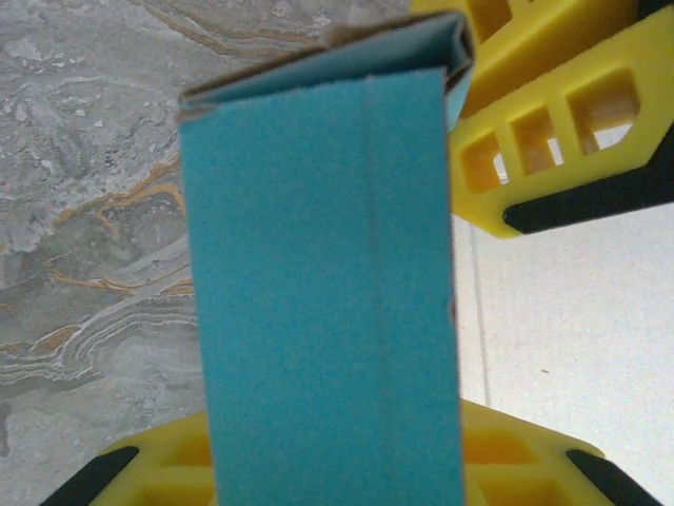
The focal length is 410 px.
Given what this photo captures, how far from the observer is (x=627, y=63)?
6.3 centimetres

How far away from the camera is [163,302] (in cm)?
15.0

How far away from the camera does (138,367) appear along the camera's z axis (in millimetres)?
150

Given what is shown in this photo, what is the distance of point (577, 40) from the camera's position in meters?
0.079

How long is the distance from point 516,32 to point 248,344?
76 millimetres

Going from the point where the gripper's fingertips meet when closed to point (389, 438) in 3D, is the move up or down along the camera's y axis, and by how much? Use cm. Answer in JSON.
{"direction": "up", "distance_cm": 1.8}

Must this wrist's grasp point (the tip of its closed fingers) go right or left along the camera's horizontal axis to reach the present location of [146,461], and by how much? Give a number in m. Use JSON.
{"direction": "left", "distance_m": 0.030}

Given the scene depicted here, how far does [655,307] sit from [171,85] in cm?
23.0

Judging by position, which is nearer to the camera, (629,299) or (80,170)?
(80,170)

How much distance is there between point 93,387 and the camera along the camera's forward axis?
0.147 meters

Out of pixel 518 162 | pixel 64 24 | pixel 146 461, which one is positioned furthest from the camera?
pixel 64 24

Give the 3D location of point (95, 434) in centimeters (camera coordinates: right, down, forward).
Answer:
(-8.9, 6.5, 14.8)

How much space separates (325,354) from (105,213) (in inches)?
5.37

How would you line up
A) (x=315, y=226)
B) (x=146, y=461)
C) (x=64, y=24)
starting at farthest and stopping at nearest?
(x=64, y=24) → (x=146, y=461) → (x=315, y=226)

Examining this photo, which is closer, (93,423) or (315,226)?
(315,226)

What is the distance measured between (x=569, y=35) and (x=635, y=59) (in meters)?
0.020

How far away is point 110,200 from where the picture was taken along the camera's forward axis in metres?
0.145

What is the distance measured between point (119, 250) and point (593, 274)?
0.646 ft

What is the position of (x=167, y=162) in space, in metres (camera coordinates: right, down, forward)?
(-0.063, -0.033, 0.148)

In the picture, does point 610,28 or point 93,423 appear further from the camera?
point 93,423

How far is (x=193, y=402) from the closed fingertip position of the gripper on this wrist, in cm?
8.6

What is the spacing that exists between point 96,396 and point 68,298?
0.037 m

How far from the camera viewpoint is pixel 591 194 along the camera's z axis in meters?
0.070

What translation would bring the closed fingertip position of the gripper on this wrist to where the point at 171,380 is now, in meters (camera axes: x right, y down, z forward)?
(-0.065, 0.012, 0.059)

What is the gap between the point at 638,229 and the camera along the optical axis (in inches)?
7.42

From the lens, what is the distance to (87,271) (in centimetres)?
14.5

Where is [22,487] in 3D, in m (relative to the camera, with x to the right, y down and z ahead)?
(-0.112, 0.082, 0.144)
